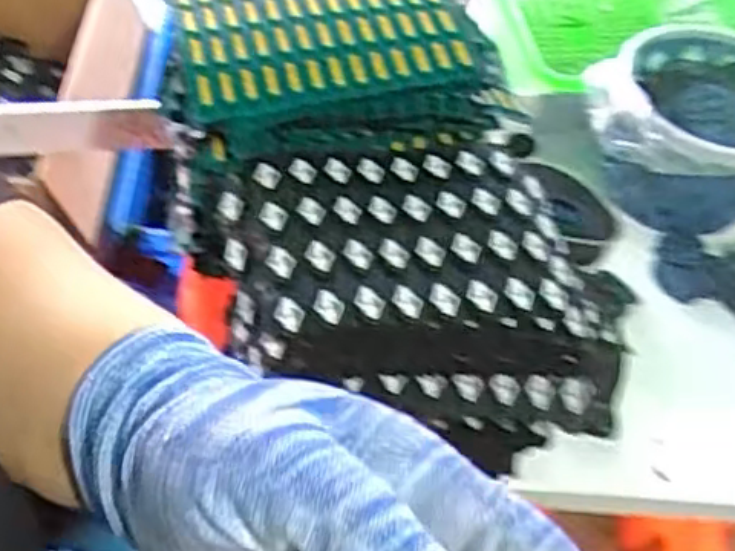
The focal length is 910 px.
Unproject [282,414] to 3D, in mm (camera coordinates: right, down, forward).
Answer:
(-20, 32, 220)

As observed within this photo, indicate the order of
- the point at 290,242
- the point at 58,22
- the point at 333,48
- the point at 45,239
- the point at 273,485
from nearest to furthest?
1. the point at 273,485
2. the point at 45,239
3. the point at 290,242
4. the point at 333,48
5. the point at 58,22

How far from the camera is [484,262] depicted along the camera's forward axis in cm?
56.0

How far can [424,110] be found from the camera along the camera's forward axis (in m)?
0.625

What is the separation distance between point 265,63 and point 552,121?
40.0 cm

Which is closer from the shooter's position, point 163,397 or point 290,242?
point 163,397

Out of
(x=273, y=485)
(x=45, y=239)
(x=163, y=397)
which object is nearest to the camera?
(x=273, y=485)

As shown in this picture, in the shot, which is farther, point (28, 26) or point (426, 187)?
point (28, 26)

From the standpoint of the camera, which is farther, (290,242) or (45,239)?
(290,242)

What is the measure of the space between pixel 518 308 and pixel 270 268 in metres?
0.148

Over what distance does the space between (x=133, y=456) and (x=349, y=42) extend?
433mm

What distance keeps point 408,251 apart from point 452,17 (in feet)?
0.596

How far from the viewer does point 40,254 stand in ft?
1.018

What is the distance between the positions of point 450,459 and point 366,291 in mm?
306

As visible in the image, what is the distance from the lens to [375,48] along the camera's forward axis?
2.005ft

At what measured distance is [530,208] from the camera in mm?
600

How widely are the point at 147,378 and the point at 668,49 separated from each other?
2.255ft

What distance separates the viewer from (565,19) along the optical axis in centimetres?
110.4

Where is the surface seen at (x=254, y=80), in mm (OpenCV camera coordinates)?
(-74, -129, 592)

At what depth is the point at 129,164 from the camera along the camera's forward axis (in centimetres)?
83.5

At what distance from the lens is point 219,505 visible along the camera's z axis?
21.2 centimetres

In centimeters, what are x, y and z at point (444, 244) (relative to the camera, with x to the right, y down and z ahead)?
(4.7, -2.0, 56.8)

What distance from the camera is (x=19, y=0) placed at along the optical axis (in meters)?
1.191
